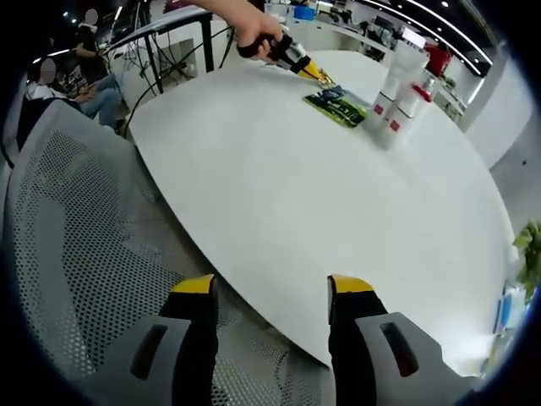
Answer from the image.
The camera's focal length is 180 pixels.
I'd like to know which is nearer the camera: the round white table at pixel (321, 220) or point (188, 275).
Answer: point (188, 275)
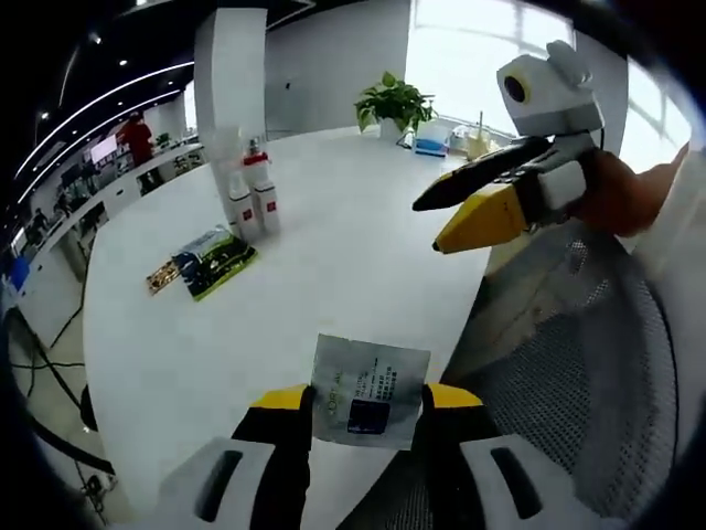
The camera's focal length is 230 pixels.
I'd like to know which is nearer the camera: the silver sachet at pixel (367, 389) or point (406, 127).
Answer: the silver sachet at pixel (367, 389)
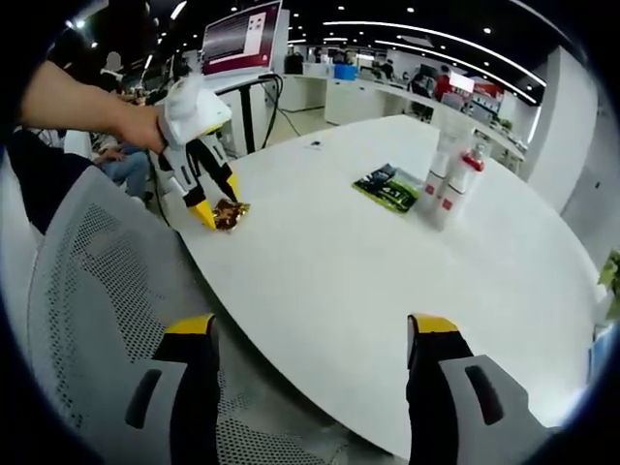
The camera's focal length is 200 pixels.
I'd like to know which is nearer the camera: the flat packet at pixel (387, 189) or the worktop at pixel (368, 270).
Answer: the worktop
